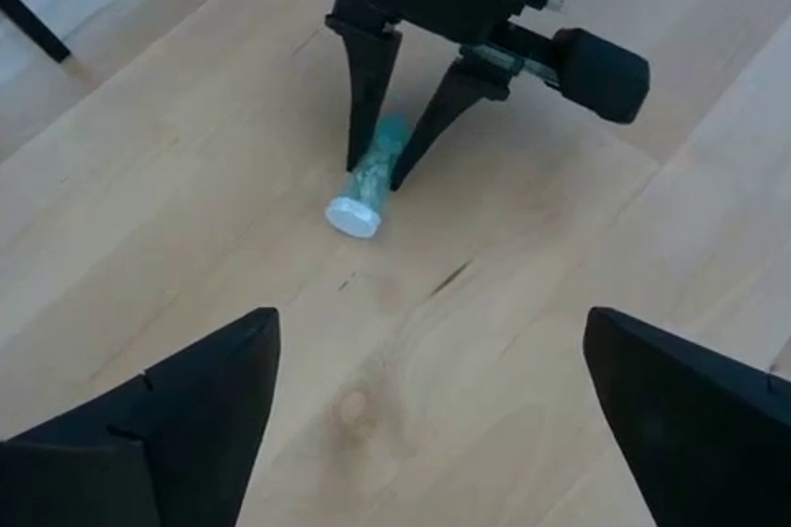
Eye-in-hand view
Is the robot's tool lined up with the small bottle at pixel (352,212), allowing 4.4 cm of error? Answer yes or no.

Yes.

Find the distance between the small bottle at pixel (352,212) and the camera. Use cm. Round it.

26

